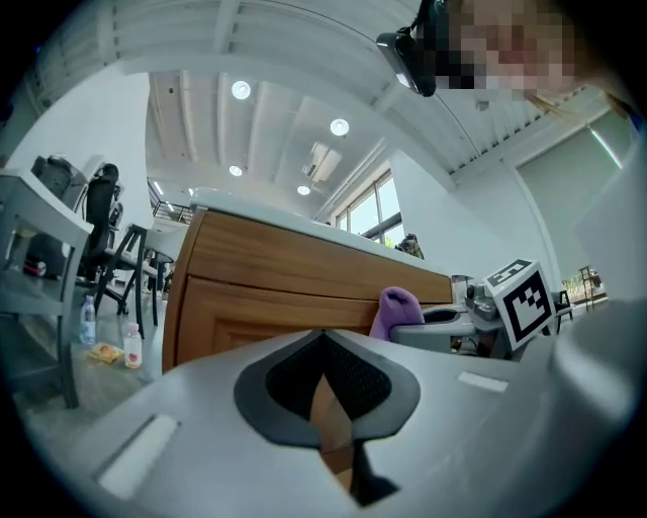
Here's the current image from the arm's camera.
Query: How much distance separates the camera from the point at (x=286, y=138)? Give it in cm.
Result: 385.5 centimetres
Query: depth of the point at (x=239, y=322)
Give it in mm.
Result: 130 millimetres
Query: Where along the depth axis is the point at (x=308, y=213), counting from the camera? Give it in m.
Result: 6.352 metres
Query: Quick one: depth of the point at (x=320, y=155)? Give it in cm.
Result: 437.4 centimetres
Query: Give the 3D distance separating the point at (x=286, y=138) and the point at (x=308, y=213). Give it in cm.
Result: 309.1 centimetres
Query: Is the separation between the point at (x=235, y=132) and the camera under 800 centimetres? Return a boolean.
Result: true
